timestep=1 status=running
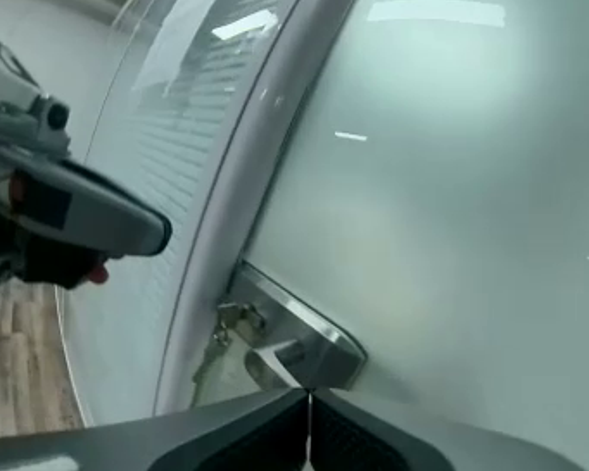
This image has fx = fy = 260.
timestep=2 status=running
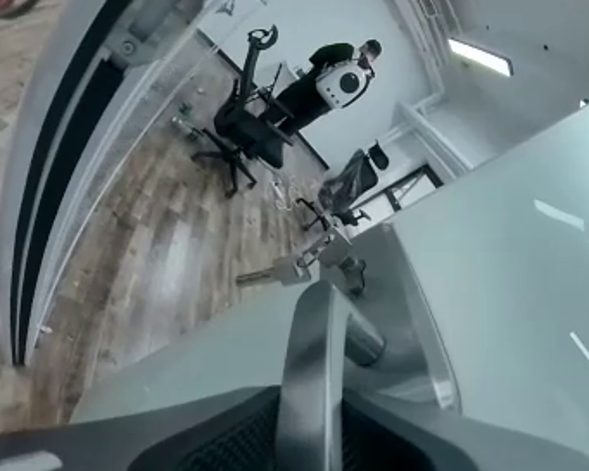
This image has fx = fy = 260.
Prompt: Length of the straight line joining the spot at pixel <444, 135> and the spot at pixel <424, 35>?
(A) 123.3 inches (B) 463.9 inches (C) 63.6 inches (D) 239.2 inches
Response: C

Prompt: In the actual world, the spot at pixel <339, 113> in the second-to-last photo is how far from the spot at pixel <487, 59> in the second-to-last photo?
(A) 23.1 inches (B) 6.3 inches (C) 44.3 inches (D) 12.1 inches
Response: B

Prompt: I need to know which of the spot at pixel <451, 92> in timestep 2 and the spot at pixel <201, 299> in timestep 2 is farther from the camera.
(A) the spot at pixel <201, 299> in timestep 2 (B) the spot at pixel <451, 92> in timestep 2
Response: B

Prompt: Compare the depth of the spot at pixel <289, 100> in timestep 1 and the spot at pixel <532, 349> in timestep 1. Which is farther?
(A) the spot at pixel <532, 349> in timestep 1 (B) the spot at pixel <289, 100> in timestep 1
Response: B

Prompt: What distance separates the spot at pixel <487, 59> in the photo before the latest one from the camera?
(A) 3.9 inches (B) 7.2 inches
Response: B

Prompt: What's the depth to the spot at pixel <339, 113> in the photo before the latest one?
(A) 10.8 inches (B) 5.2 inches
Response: A

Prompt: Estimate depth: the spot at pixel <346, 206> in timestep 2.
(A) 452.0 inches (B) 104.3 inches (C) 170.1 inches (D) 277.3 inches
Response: B

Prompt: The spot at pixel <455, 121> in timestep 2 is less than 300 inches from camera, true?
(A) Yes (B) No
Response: A

